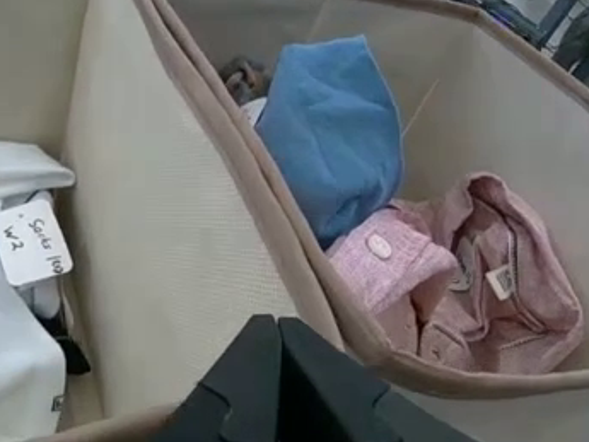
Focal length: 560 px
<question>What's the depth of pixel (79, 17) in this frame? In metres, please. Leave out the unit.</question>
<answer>0.331</answer>
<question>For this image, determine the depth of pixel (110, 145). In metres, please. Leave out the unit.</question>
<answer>0.293</answer>
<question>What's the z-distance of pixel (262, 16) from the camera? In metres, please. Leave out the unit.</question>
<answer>0.400</answer>
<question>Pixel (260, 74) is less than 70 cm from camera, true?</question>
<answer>Yes.</answer>
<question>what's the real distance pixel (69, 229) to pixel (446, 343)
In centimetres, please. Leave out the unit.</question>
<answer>26.3</answer>
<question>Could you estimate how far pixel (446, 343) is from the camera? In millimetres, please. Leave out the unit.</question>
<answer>377</answer>
